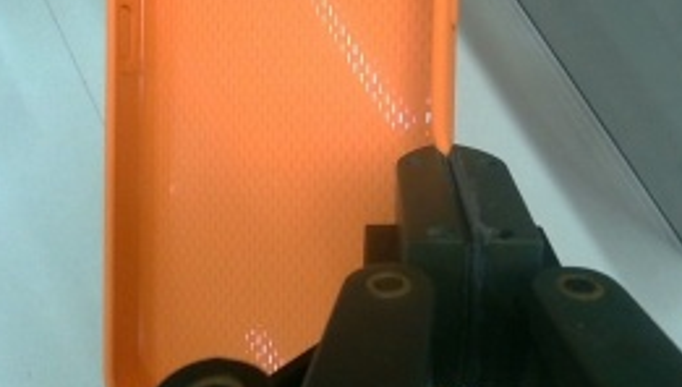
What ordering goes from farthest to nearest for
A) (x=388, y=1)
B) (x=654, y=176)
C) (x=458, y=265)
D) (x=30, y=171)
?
1. (x=30, y=171)
2. (x=654, y=176)
3. (x=388, y=1)
4. (x=458, y=265)

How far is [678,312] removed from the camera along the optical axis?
0.187 metres

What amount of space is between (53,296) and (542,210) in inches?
6.79

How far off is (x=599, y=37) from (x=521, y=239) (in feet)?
0.528

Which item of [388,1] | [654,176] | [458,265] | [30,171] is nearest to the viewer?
[458,265]

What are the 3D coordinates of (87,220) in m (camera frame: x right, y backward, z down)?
(-0.089, -0.209, 0.009)

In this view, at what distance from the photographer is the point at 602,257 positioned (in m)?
0.192

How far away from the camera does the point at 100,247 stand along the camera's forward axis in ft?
0.681

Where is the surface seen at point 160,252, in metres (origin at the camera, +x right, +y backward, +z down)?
(-0.036, -0.119, 0.012)

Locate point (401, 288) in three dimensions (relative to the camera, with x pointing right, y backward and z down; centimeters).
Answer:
(0.8, -7.0, 1.2)

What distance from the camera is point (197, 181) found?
11.5 cm

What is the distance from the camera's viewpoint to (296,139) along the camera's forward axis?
10.6 cm

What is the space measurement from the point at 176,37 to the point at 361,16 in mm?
39

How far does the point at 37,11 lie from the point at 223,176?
0.161m

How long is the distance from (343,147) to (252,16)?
31 millimetres

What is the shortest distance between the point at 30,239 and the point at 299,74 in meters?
0.151

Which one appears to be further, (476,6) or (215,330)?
(476,6)

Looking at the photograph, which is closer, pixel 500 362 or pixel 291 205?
pixel 500 362

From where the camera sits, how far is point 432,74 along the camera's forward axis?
0.091 metres

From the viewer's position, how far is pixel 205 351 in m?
0.118

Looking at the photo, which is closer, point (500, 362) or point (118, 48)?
point (500, 362)

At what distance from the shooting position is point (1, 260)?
8.23 inches

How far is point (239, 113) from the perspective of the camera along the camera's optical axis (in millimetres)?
110
